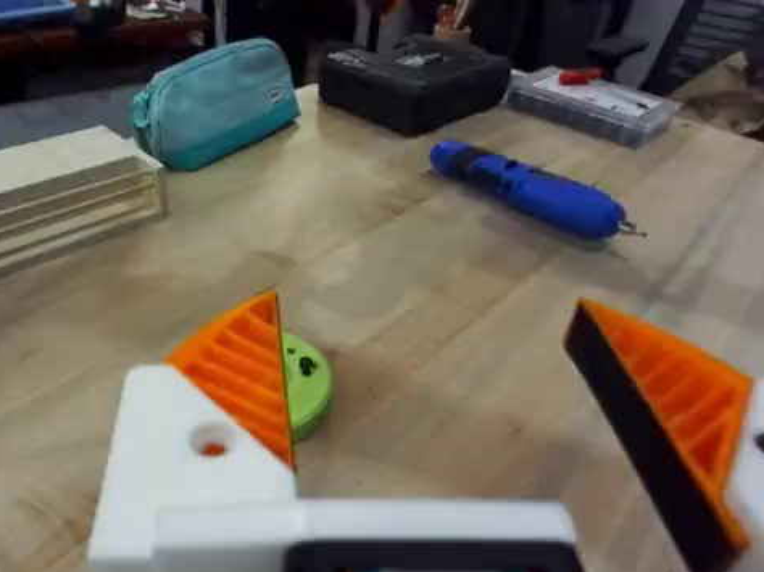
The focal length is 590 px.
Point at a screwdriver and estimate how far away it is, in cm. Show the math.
Pixel: (556, 200)
Opposite edges: (431, 158), (637, 229)
Apparent span = √((637 - 431)² + (229 - 158)²) = 218 px
Actual span ≈ 21.3 cm
Distance from the camera = focal length · actual span / apparent span = 590 · 21.3 / 218 = 57.6 cm
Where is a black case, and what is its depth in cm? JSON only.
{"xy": [418, 87], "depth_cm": 70.2}
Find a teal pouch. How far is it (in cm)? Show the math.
Pixel: (216, 102)
Opposite edges: (191, 59), (235, 150)
Apparent span = √((235 - 191)² + (150 - 59)²) = 101 px
Actual span ≈ 10.4 cm
Distance from the camera = focal length · actual span / apparent span = 590 · 10.4 / 101 = 60.8 cm
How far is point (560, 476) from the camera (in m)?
0.346
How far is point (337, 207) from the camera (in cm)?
58.3
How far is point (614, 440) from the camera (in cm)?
37.1
